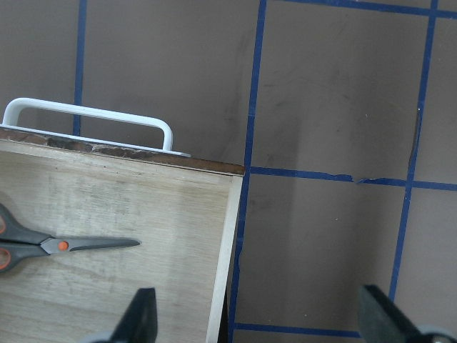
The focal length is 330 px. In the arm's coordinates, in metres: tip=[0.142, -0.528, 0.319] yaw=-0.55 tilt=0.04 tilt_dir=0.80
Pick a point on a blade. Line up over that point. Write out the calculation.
Blade: pixel (53, 246)
Going straight down, the gripper lands at: (237, 199)
Gap right in the image: about -0.193 m
Gap up in the image: about -0.026 m
Image right, in the arm's axes = (cos(yaw), sin(yaw)) = (cos(-0.55), sin(-0.55)) = (0.853, -0.523)
Image up, in the arm's axes = (-sin(yaw), cos(yaw)) = (0.523, 0.853)
Move = gap right * image right + gap up * image up = -0.193 * (0.853, -0.523) + (-0.026) * (0.523, 0.853) = (-0.178, 0.079) m
New position = tip + move = (0.142, -0.528) + (-0.178, 0.079) = (-0.036, -0.449) m
Length of the move = sqrt((-0.178)^2 + 0.079^2) = 0.195 m
Lined up before the move (within 0.02 m)? 0.195 >= 0.02, so no
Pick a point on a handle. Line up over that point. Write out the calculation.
Handle: pixel (13, 110)
Going straight down, the gripper lands at: (237, 199)
Gap right in the image: about -0.226 m
Gap up in the image: about 0.112 m
Image right, in the arm's axes = (cos(yaw), sin(yaw)) = (cos(-0.55), sin(-0.55)) = (0.853, -0.523)
Image up, in the arm's axes = (-sin(yaw), cos(yaw)) = (0.523, 0.853)
Move = gap right * image right + gap up * image up = -0.226 * (0.853, -0.523) + 0.112 * (0.523, 0.853) = (-0.134, 0.214) m
New position = tip + move = (0.142, -0.528) + (-0.134, 0.214) = (0.008, -0.314) m
Length of the move = sqrt((-0.134)^2 + 0.214^2) = 0.252 m
Lined up before the move (within 0.02 m)? 0.252 >= 0.02, so no
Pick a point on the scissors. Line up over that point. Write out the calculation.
Scissors: pixel (21, 243)
Going straight down, the gripper lands at: (237, 199)
Gap right in the image: about -0.224 m
Gap up in the image: about -0.023 m
Image right, in the arm's axes = (cos(yaw), sin(yaw)) = (cos(-0.55), sin(-0.55)) = (0.853, -0.523)
Image up, in the arm's axes = (-sin(yaw), cos(yaw)) = (0.523, 0.853)
Move = gap right * image right + gap up * image up = -0.224 * (0.853, -0.523) + (-0.023) * (0.523, 0.853) = (-0.203, 0.098) m
New position = tip + move = (0.142, -0.528) + (-0.203, 0.098) = (-0.061, -0.430) m
Length of the move = sqrt((-0.203)^2 + 0.098^2) = 0.225 m
Lined up before the move (within 0.02 m)? 0.225 >= 0.02, so no
